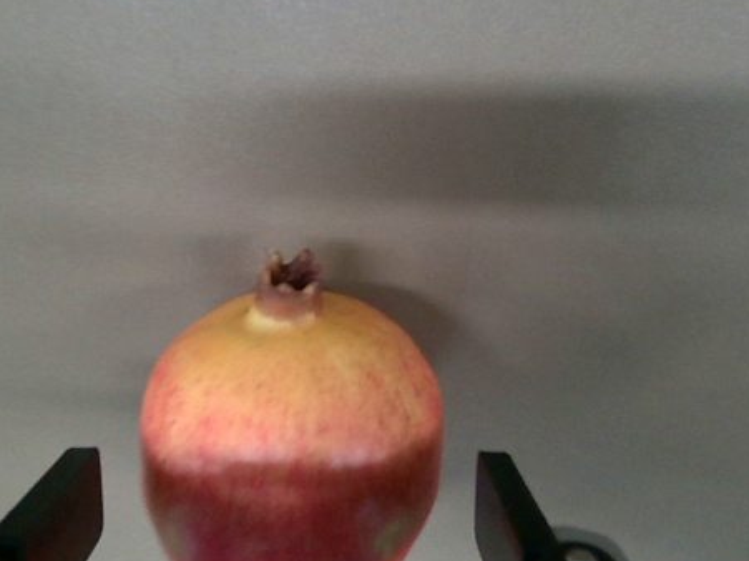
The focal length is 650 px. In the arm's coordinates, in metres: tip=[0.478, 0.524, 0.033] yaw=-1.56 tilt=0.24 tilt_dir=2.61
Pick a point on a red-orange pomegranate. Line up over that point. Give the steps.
Red-orange pomegranate: at (293, 463)
Going straight down, the gripper lands at: (294, 467)
Error right in the picture: about 0.005 m
Error up in the picture: about 0.025 m
Picture right, in the arm's axes = (cos(yaw), sin(yaw)) = (cos(-1.56), sin(-1.56)) = (0.011, -1.000)
Picture up, in the arm's axes = (-sin(yaw), cos(yaw)) = (1.000, 0.011)
Move = error right * picture right + error up * picture up = 0.005 * (0.011, -1.000) + 0.025 * (1.000, 0.011) = (0.025, -0.005) m
Target = tip + move = (0.478, 0.524) + (0.025, -0.005) = (0.503, 0.519) m
Length of the move = sqrt(0.025^2 + (-0.005)^2) = 0.025 m
Lined up already (within 0.02 m)? 0.025 >= 0.02, so no
